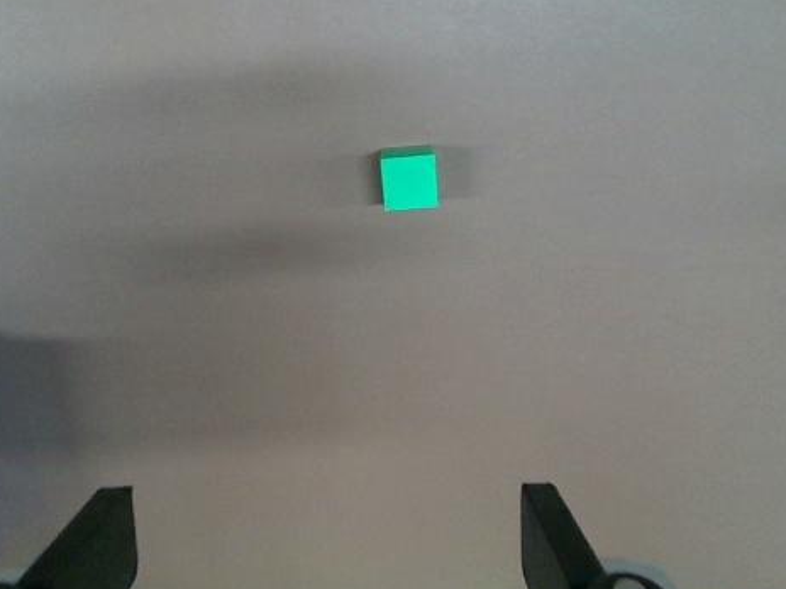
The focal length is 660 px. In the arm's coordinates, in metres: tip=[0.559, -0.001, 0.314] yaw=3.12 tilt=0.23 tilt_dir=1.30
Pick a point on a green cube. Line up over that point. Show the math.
Green cube: pixel (410, 183)
Spot straight below the gripper: (377, 192)
Offset right in the picture ≈ 0.023 m
Offset up in the picture ≈ 0.013 m
Picture right, in the arm's axes = (cos(yaw), sin(yaw)) = (cos(3.12), sin(3.12)) = (-1.000, 0.022)
Picture up, in the arm's axes = (-sin(yaw), cos(yaw)) = (-0.022, -1.000)
Move = offset right × picture right + offset up × picture up = 0.023 × (-1.000, 0.022) + 0.013 × (-0.022, -1.000) = (-0.023, -0.012) m
Target = tip + move = (0.559, -0.001) + (-0.023, -0.012) = (0.536, -0.013) m
Length of the move = √((-0.023)² + (-0.012)²) = 0.026 m
Lined up to begin with (within 0.02 m)? 0.026 ≥ 0.02, so no
